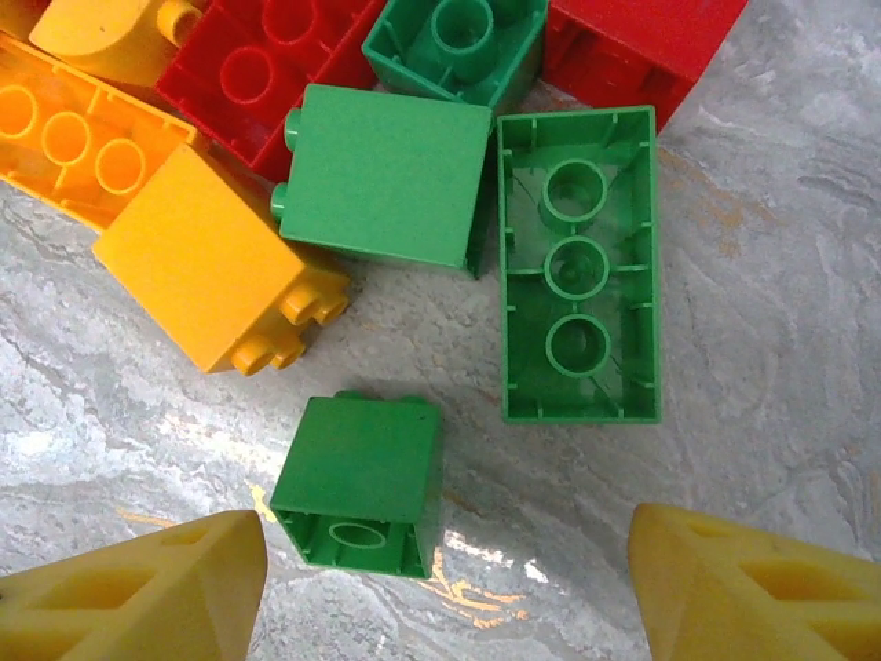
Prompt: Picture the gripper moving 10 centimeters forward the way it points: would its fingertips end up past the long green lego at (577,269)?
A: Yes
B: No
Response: A: Yes

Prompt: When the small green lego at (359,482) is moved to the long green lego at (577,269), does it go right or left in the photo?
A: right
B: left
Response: A: right

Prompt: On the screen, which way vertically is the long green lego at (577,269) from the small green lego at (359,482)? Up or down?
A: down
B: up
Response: B: up

